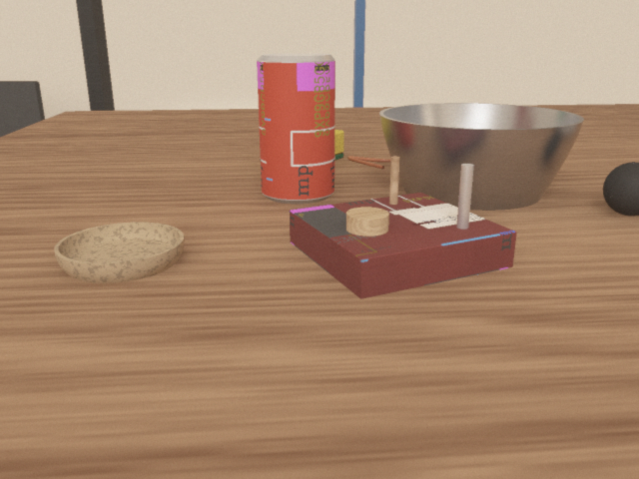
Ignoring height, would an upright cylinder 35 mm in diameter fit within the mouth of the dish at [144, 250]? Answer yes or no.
Yes
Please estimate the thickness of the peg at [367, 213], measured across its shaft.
26 mm
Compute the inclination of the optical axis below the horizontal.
20°
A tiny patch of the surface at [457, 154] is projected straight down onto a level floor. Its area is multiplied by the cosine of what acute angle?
72°
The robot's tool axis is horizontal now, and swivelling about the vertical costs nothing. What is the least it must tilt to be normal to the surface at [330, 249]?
0°
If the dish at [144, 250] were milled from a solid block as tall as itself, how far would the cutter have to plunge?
11 mm
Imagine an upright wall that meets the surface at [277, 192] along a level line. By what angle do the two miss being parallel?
0°
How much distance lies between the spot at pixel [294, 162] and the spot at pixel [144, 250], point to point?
156 mm
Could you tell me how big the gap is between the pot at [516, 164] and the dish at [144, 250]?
200 mm
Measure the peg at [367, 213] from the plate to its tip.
10 mm
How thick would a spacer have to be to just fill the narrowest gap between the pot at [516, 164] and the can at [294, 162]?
41 mm
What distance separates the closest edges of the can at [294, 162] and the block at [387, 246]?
80 mm
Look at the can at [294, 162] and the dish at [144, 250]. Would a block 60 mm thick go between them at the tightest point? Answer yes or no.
Yes
